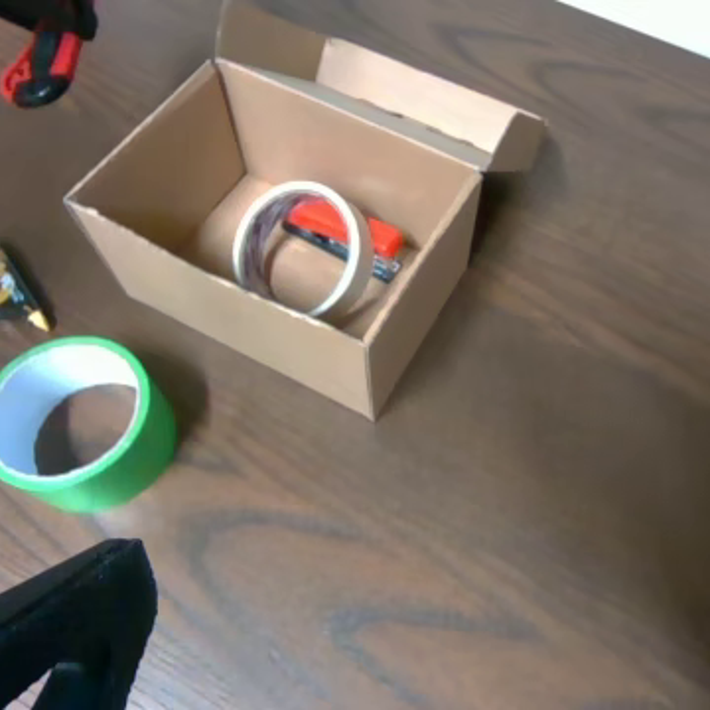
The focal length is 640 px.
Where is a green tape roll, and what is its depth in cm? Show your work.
Pixel: (66, 365)
Edges: (21, 357), (124, 499)
Apparent size = sqrt((124 - 21)**2 + (499 - 357)**2) = 175 px
Actual size ~ 9.7 cm
Distance = focal length * actual size / apparent size = 640 * 9.7 / 175 = 35.5 cm
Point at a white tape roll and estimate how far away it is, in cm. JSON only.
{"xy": [354, 279], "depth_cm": 39.0}
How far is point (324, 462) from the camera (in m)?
0.386
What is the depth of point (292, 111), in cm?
41.0
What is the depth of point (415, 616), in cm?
35.0
